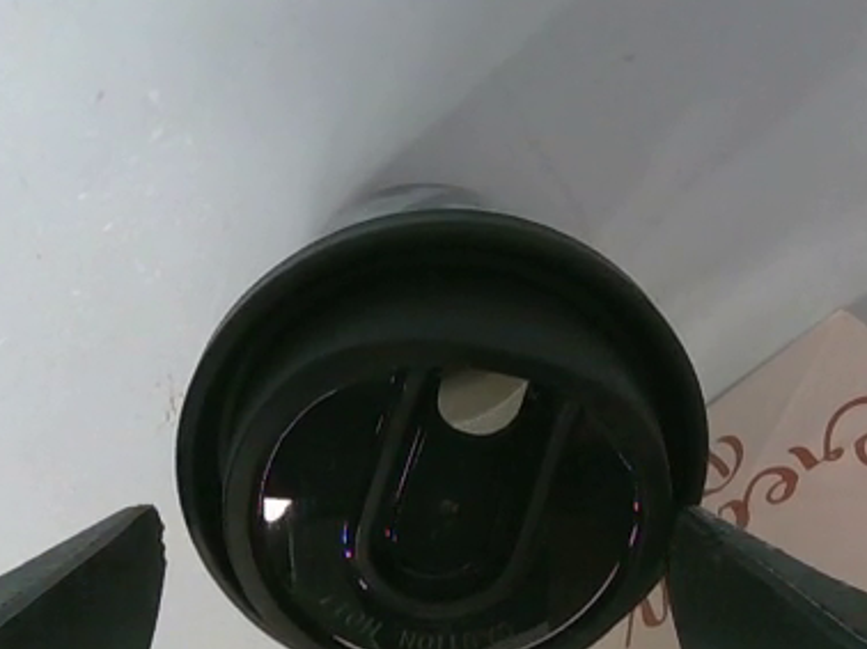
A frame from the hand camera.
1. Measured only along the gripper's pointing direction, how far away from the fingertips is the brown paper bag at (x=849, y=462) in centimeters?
3.5 cm.
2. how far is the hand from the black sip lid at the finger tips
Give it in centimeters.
2.1 cm.
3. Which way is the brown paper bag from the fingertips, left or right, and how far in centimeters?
9.6 cm to the right.
